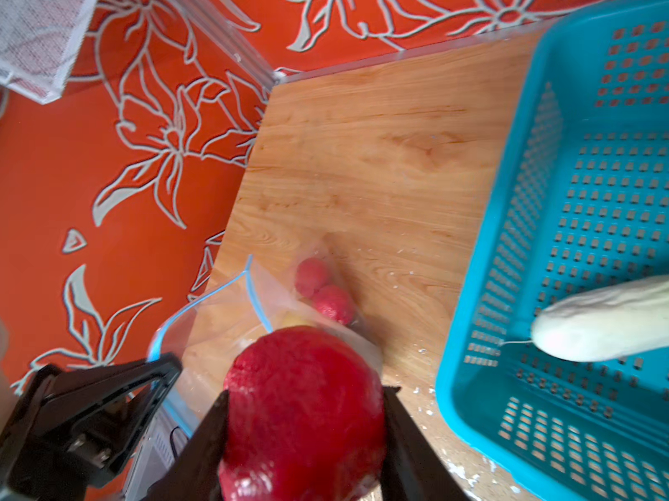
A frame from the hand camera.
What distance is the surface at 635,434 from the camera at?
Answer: 26.4 cm.
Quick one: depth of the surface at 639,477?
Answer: It's roughly 23.2 cm from the lens.
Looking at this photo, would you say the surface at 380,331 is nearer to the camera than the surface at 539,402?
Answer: Nope
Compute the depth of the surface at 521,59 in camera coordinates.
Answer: Somewhere near 37.9 cm.
